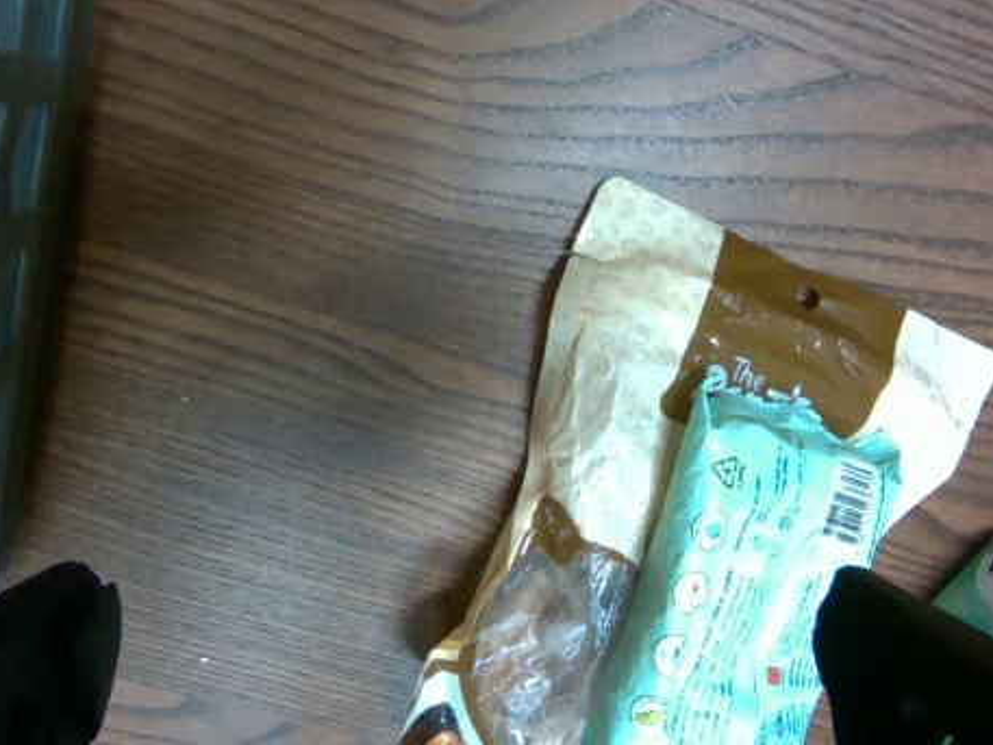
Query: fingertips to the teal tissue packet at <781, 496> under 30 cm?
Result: Yes
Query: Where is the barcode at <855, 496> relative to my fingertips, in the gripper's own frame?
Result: In the end effector's own frame, reaching the barcode at <855, 496> takes a move of 5.0 in right, 2.4 in down and 4.1 in forward.
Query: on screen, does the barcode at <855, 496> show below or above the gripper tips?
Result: In the picture, the barcode at <855, 496> is above the gripper tips.
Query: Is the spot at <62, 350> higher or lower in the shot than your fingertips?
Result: In the shot, the spot at <62, 350> appears higher than the fingertips.
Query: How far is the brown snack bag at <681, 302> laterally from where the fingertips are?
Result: The left-right offset of the brown snack bag at <681, 302> with respect to the end effector is 2.9 in right.
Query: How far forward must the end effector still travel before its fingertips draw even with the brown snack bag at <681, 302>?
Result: In the gripper's forward direction, the gap from the tips to the brown snack bag at <681, 302> measures 5.1 in.
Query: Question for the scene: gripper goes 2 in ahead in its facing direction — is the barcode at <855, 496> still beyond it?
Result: Yes
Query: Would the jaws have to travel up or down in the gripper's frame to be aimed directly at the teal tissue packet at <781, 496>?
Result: For pointing at the teal tissue packet at <781, 496>, the required vertical shift in the gripper frame is down.
